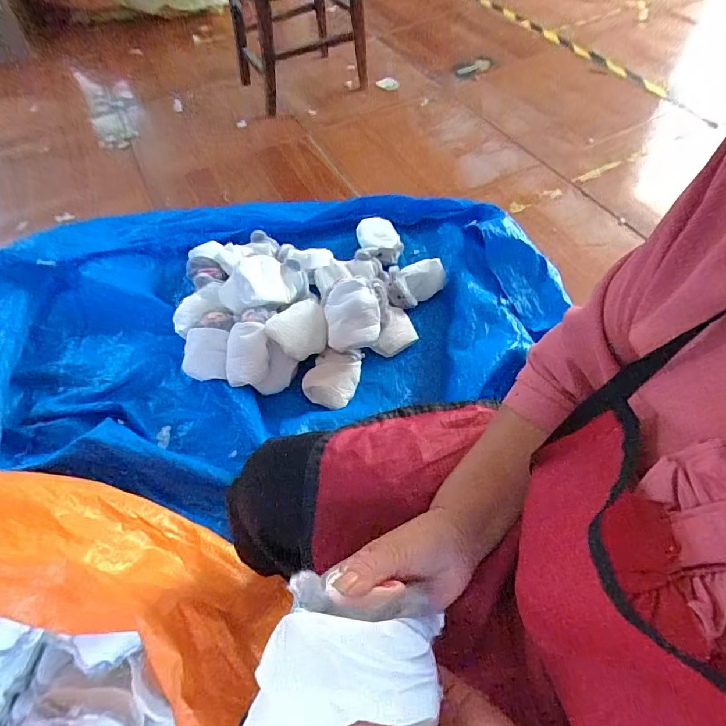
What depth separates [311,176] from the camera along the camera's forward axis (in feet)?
4.517

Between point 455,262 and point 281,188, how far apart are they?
674mm

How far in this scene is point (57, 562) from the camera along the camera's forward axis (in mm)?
498

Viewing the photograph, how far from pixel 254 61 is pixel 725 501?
5.546 feet

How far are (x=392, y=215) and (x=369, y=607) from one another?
109.9cm

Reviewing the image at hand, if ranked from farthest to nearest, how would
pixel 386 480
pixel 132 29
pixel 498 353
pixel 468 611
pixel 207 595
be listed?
pixel 132 29
pixel 498 353
pixel 207 595
pixel 386 480
pixel 468 611

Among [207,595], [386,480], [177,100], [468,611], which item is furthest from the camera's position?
[177,100]

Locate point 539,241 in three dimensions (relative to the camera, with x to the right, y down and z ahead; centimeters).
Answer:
(51.8, -35.6, 127.6)

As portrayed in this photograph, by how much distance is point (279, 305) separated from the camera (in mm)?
1024

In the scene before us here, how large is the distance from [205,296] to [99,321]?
0.910ft

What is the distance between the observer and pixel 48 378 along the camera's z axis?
3.303ft

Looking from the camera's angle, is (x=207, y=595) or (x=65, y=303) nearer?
(x=207, y=595)

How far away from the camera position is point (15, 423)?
0.928 meters

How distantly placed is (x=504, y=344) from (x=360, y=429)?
1.891 ft

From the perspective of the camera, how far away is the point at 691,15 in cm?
196.2

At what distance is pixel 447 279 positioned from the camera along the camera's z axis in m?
1.108

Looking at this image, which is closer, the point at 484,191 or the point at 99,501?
the point at 99,501

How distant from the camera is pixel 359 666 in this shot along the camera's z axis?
0.922ft

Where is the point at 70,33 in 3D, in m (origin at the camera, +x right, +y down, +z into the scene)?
(-1.114, -1.256, 1.659)

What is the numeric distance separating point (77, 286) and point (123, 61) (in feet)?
3.853

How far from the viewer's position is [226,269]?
3.658 feet

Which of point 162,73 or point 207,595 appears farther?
point 162,73

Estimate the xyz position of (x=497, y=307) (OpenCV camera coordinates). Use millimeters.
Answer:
(318, -131, 1028)
